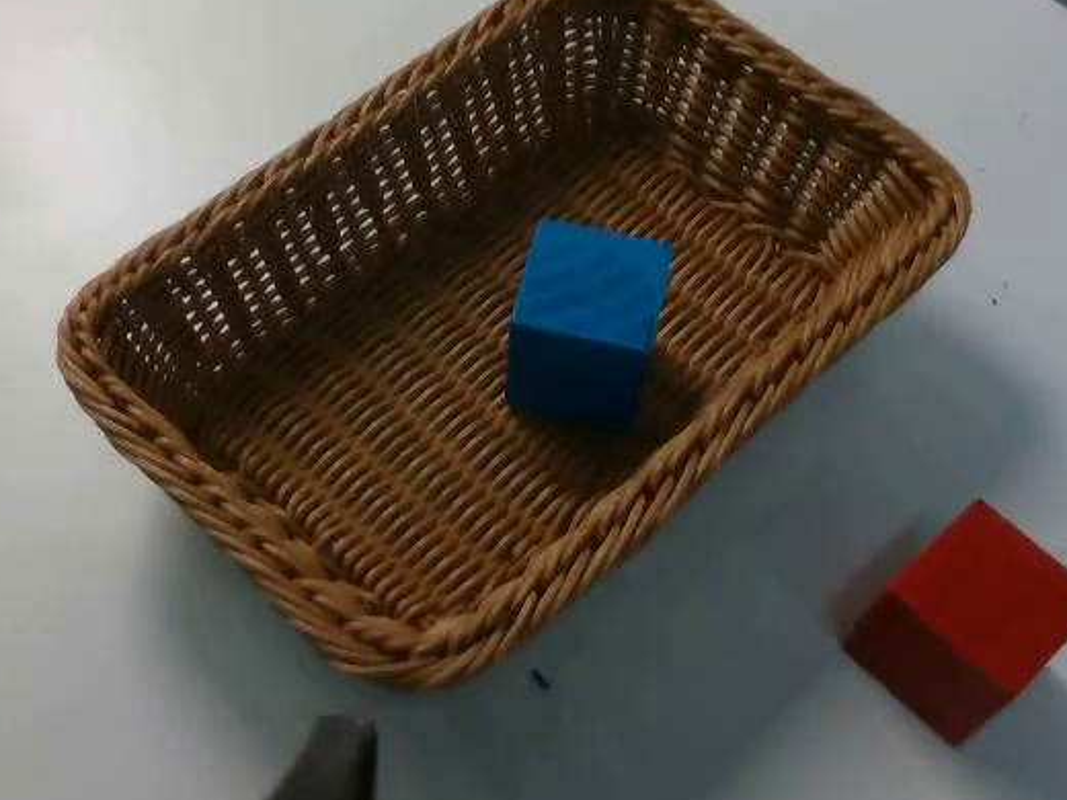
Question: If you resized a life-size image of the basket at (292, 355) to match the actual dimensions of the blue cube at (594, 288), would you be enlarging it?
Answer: no

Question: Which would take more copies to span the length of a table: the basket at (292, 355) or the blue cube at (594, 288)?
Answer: the blue cube

